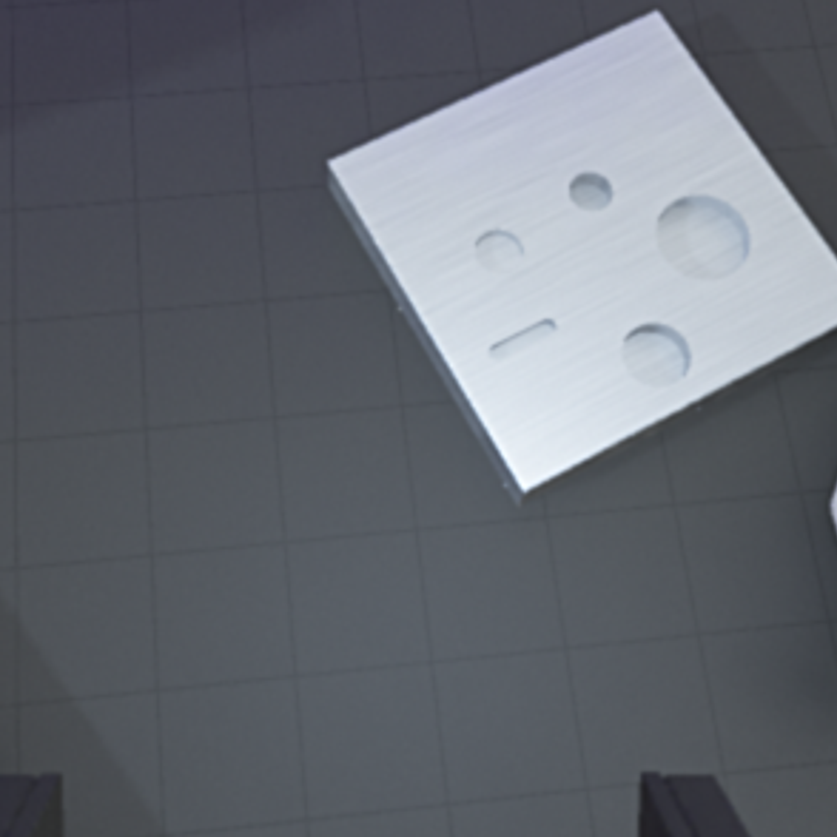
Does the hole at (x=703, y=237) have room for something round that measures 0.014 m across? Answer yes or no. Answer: Yes.
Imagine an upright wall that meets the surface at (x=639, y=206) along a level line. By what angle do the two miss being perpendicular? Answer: 0°.
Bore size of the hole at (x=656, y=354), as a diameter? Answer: 0.020 m.
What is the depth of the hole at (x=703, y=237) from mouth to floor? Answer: 0.007 m.
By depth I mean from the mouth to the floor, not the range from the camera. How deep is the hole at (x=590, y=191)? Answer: 0.007 m.
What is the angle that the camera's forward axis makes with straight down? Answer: 19°.
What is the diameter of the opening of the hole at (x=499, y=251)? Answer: 0.014 m.
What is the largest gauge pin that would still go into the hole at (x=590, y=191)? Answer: 0.013 m.
